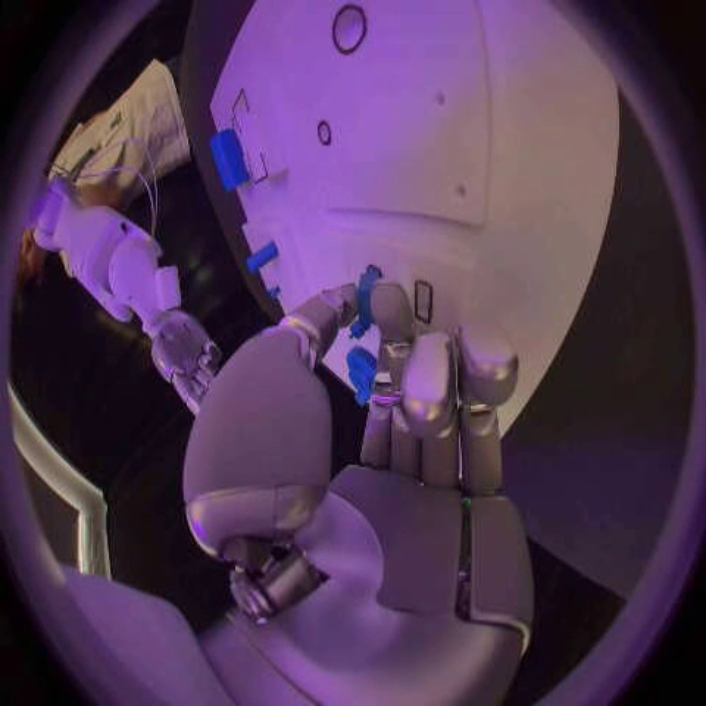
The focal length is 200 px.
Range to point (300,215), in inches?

6 inches

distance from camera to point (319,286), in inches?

8 inches

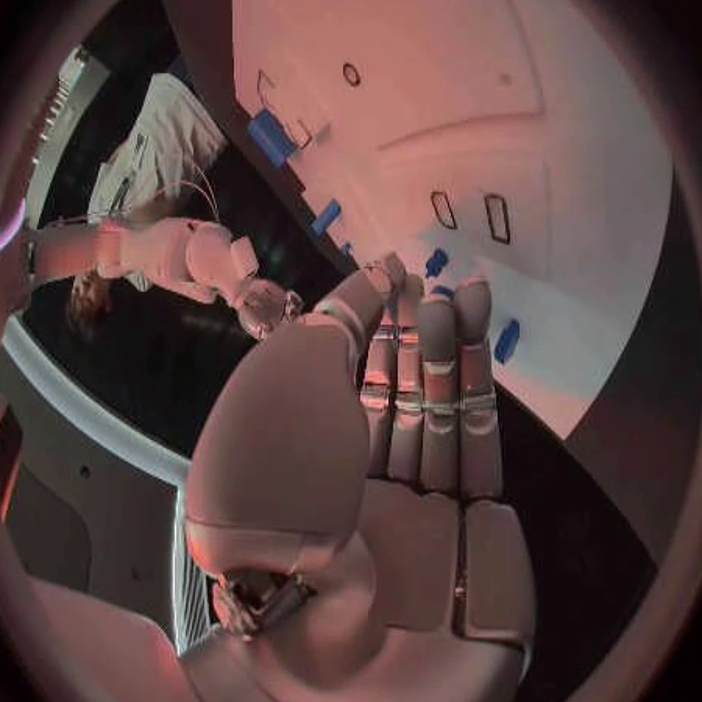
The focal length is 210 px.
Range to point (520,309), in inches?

5 inches

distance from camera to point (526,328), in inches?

5 inches

